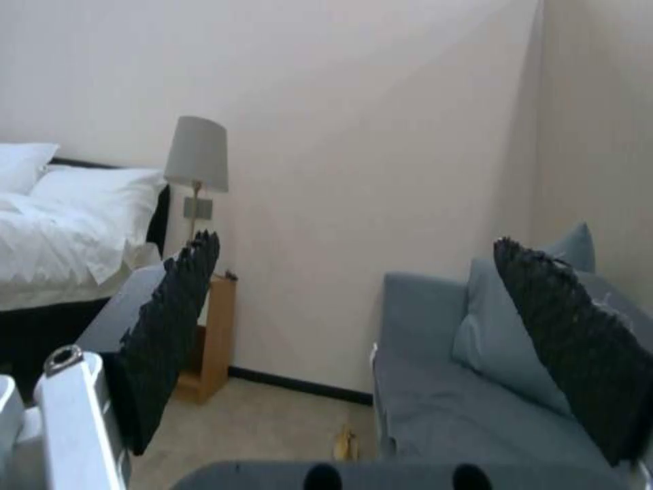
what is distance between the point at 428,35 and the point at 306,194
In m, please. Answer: Approximately 1.0 metres.
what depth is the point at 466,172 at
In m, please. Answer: Approximately 1.8 metres.
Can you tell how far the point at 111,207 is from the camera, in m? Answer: Approximately 1.7 metres.
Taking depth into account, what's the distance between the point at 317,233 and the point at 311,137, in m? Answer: Approximately 0.4 metres.
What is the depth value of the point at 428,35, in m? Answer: Approximately 1.9 metres.
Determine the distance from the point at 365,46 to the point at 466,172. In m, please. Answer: Approximately 0.8 metres.
